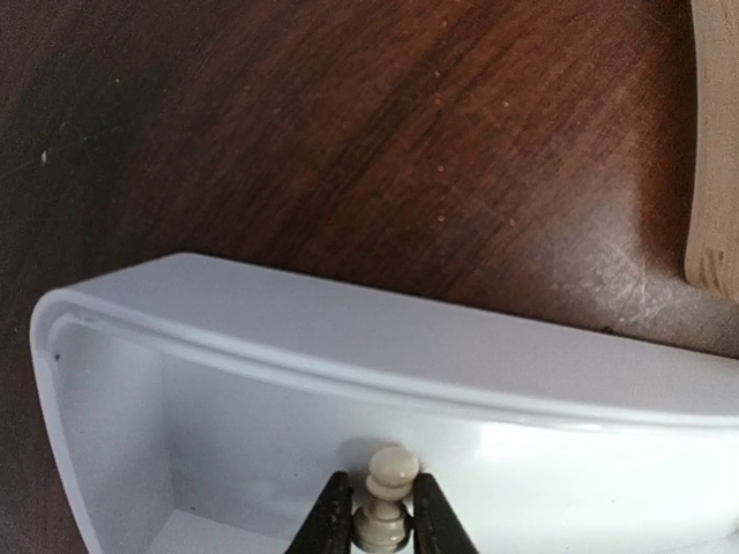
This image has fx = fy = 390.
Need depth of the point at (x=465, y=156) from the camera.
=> 7.9 cm
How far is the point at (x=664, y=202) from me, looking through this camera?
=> 7.9 cm
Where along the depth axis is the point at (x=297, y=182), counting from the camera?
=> 8.1 cm
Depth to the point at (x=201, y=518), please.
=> 9.9 cm
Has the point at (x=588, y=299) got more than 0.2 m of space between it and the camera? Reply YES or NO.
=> NO
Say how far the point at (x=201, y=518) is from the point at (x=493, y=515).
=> 9.0 cm
